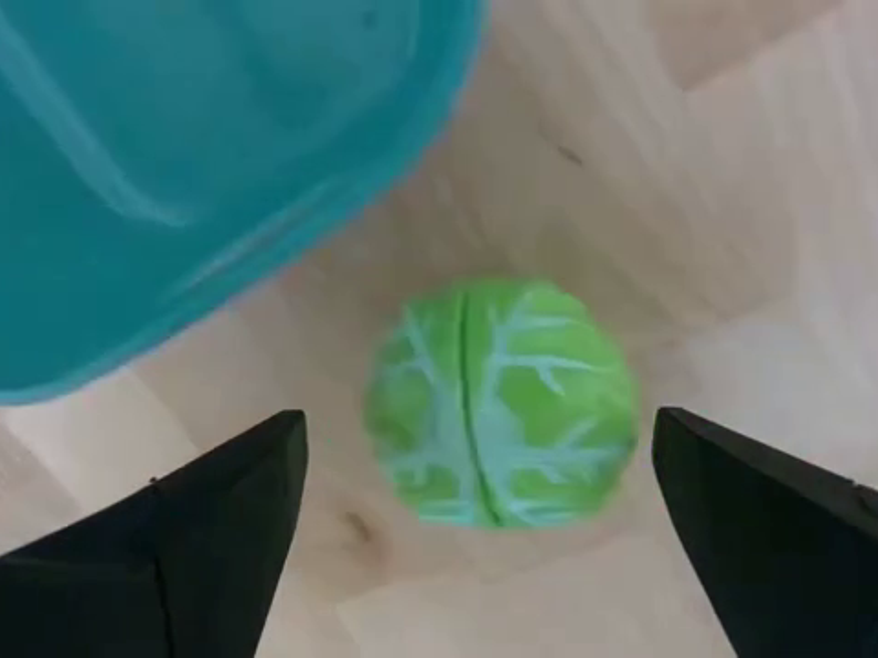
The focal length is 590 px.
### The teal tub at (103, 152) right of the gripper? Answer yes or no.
No.

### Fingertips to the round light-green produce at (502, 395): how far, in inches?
My estimate: 0.4 inches.

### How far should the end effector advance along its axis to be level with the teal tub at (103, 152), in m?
0.032 meters forward.

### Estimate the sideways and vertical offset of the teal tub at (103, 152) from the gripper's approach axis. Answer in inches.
It's 3.0 inches left and 1.9 inches up.

